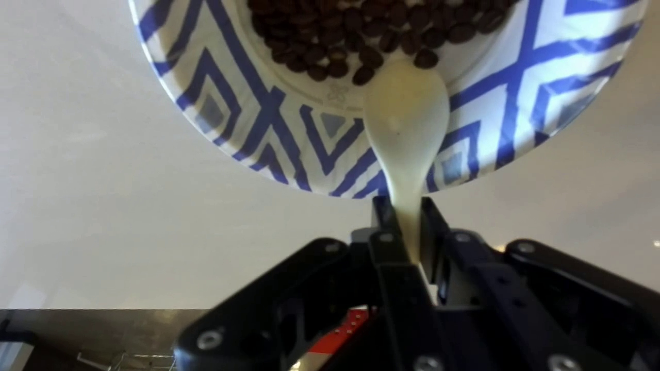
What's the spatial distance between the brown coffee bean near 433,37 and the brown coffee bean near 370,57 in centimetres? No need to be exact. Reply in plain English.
About 3 centimeters.
